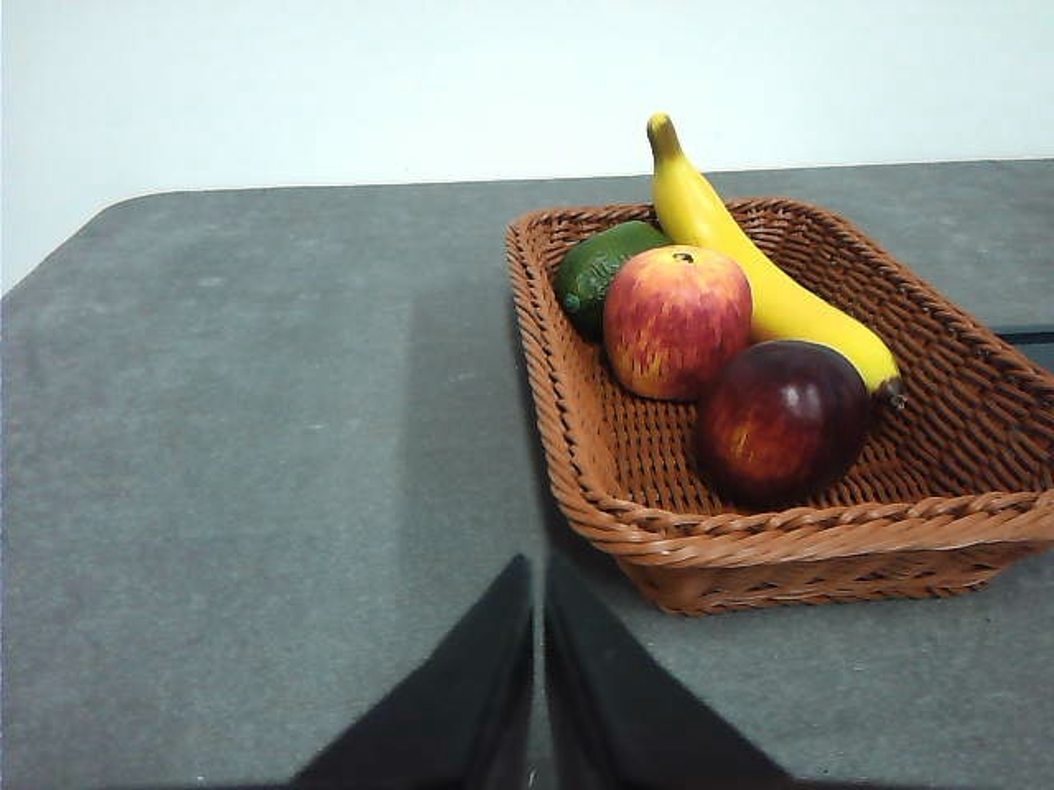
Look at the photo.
Pushed sideways the long way to the frame's border, which border does the yellow banana hit, right or left? -> left
If this photo were rotated 90 degrees counterclockwise, would the yellow banana end up nearer the top or bottom? -> top
